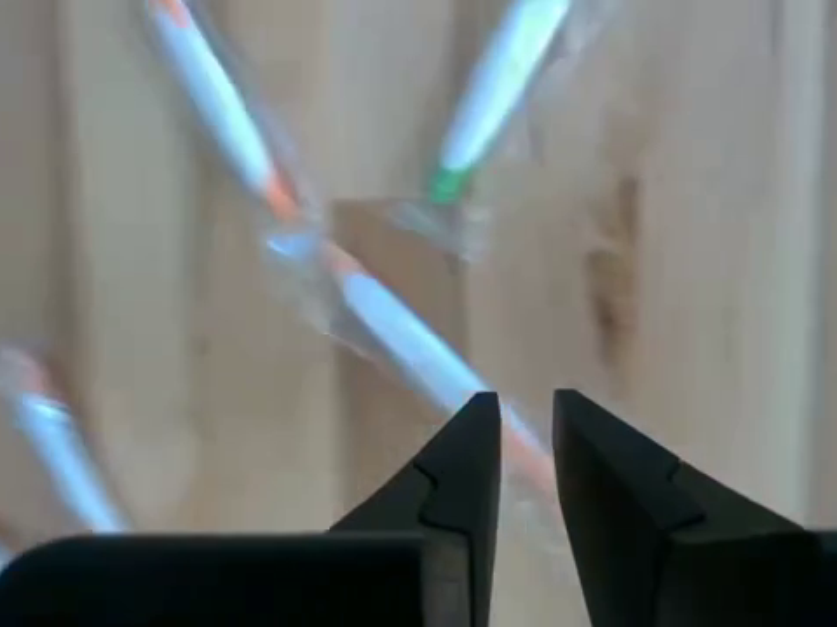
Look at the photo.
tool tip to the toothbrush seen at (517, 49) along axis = 6.7 cm
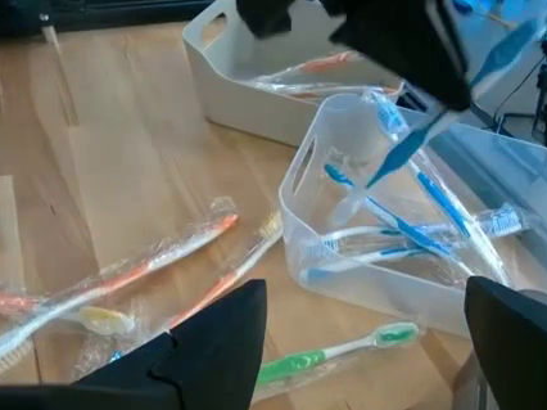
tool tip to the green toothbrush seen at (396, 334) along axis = 14.6 cm
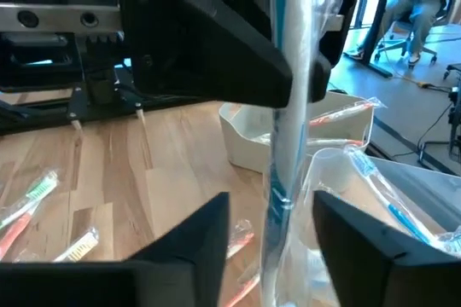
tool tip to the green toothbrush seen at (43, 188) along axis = 19.8 cm
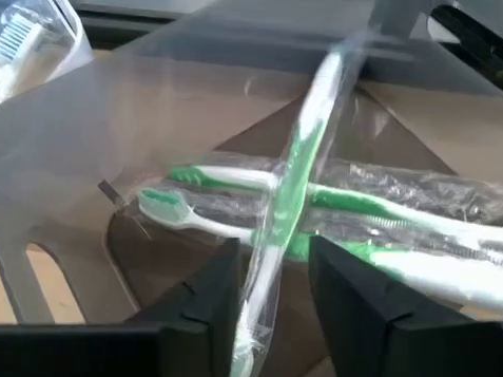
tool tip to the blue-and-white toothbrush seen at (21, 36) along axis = 11.8 cm
